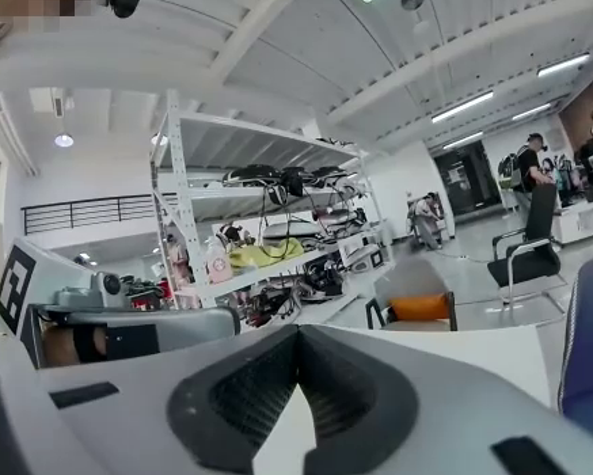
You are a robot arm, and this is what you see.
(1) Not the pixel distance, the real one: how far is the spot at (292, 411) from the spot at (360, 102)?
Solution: 3.26 m
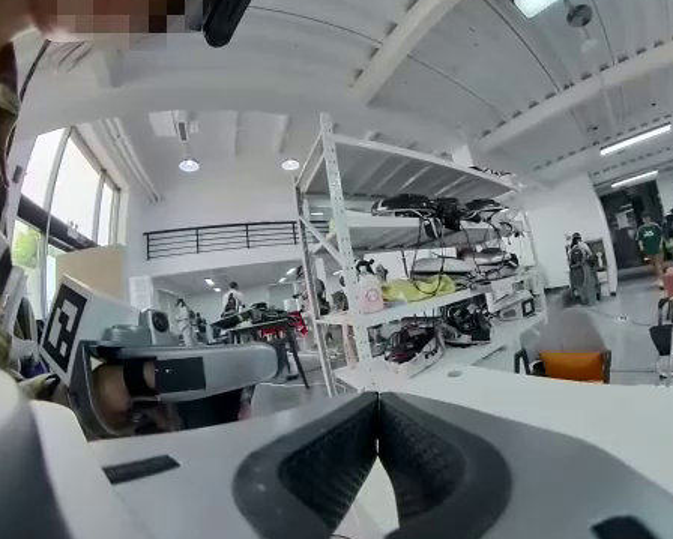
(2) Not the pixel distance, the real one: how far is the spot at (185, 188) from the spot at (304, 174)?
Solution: 6.84 m
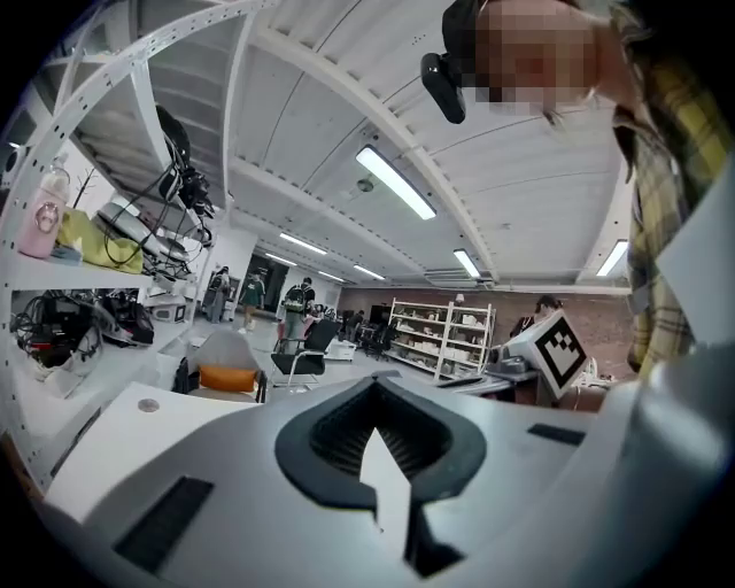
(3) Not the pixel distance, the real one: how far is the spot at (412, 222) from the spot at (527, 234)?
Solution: 1.94 m
